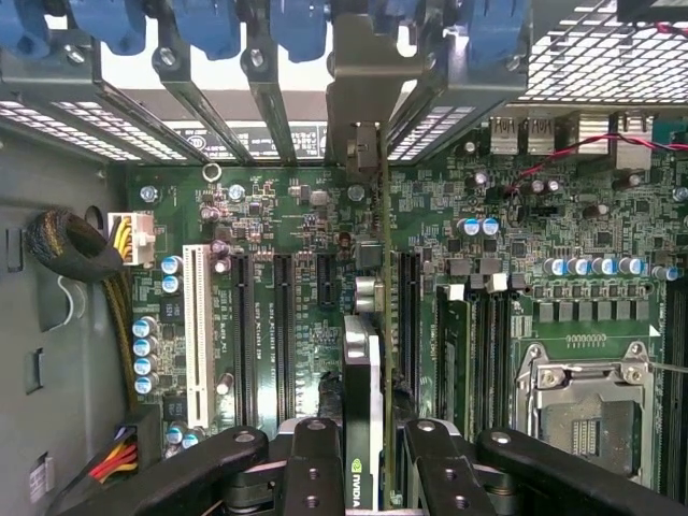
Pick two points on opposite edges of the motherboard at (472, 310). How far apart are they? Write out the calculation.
Actual size ≈ 27.4 cm
Edge pixels: (135, 293), (664, 321)
Size in pixels = √((664 − 135)² + (321 − 293)²) = 530 px
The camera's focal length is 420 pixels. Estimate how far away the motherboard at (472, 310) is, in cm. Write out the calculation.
Depth = focal length × actual size / size in pixels = 420 × 27.4 / 530 = 21.7 cm
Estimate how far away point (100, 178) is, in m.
0.19
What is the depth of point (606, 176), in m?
0.22
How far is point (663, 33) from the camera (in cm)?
11.6
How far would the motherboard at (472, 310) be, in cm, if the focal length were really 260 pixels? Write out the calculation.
Depth = focal length × actual size / size in pixels = 260 × 27.4 / 530 = 13.4 cm
